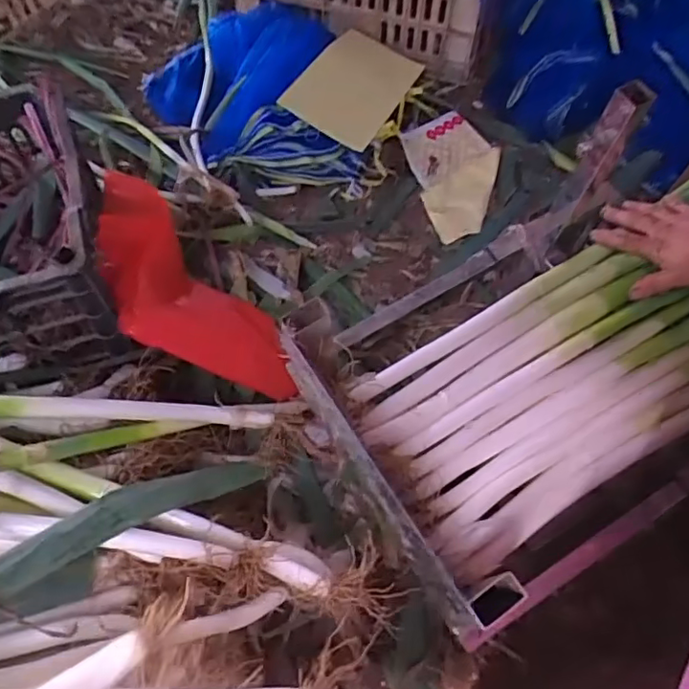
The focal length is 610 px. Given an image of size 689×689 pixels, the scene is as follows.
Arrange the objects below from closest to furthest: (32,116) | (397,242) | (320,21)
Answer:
(32,116)
(397,242)
(320,21)

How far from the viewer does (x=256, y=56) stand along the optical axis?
1.035 meters

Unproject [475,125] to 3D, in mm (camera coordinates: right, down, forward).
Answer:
(242, -405, 1131)

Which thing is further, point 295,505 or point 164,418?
point 295,505

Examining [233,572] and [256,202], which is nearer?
[233,572]

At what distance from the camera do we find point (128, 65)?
1.236 m

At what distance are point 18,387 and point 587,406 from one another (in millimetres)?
646

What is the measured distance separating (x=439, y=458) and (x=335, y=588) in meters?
0.164

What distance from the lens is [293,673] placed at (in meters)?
0.679

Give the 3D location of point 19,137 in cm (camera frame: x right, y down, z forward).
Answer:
(-44.4, -28.3, 83.5)

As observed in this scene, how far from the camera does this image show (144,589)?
556mm

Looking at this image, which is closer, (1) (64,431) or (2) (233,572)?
(2) (233,572)

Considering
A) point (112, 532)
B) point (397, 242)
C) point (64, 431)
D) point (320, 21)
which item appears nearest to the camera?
point (112, 532)

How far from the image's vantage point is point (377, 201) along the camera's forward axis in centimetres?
105.3

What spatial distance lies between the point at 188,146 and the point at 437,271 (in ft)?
1.512

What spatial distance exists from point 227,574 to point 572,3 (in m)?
1.086

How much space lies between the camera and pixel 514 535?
0.588 metres

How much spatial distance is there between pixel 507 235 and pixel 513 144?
1.457 feet

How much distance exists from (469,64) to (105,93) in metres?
0.705

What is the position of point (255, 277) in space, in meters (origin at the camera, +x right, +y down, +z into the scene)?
(-0.137, -0.103, 0.944)

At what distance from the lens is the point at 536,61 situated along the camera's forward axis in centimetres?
109.9

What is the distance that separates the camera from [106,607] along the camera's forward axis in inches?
21.32

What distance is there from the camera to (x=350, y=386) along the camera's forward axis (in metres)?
0.629
